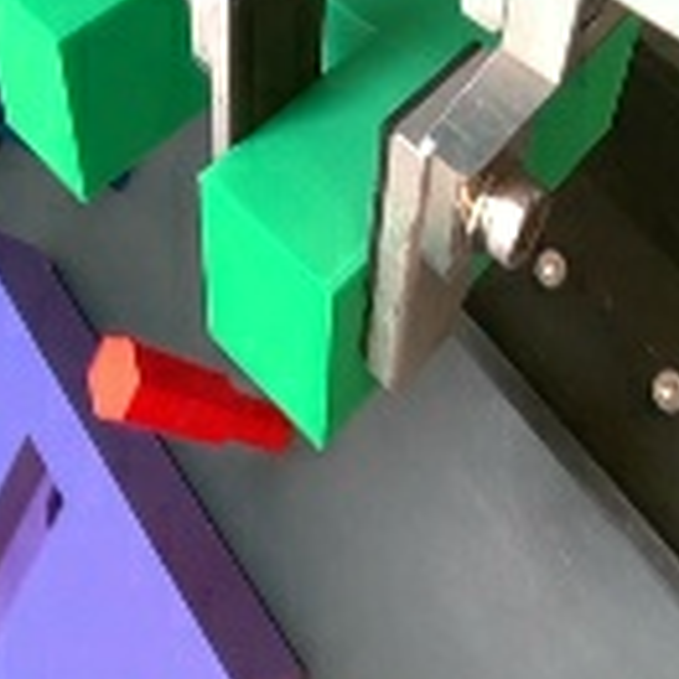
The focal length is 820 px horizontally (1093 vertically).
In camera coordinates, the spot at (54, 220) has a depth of 43 cm.
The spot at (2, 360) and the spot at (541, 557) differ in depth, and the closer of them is the spot at (541, 557).
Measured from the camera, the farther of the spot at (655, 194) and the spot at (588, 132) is the spot at (655, 194).
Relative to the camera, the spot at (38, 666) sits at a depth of 32 cm.
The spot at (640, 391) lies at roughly 27 cm from the camera.
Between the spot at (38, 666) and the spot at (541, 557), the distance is 20 cm.
